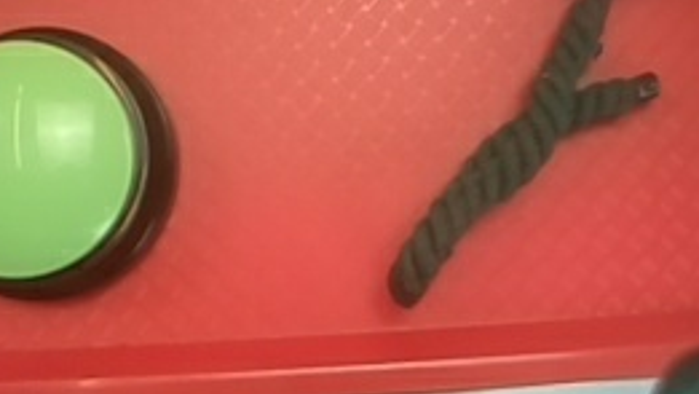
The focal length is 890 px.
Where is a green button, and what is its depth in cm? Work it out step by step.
Pixel: (20, 138)
Endpoints: (21, 41), (21, 277)
Apparent span = 277 − 41 = 236 px
True span ≈ 7.0 cm
Depth = focal length × true span ÷ apparent span = 890 × 7.0 ÷ 236 = 26.4 cm
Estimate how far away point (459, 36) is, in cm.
29.5
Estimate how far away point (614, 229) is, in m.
0.292
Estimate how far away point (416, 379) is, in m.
0.279
